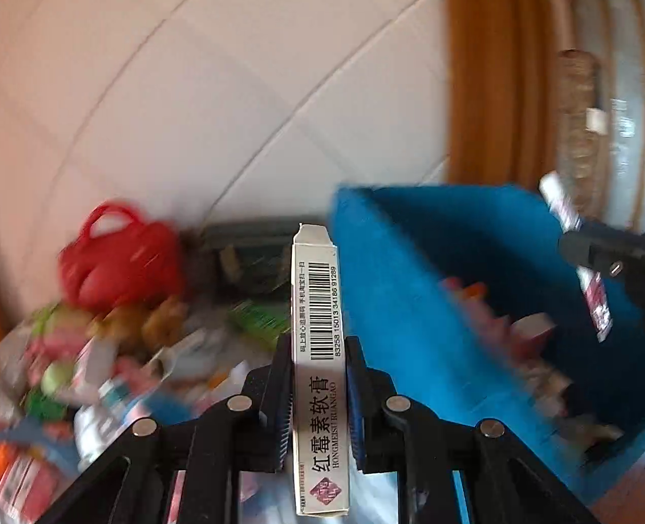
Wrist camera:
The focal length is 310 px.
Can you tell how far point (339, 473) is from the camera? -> 0.086 m
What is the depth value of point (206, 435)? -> 0.062 m
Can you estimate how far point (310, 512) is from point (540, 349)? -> 0.556 m
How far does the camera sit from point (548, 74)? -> 0.690 m
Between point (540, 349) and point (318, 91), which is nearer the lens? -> point (540, 349)
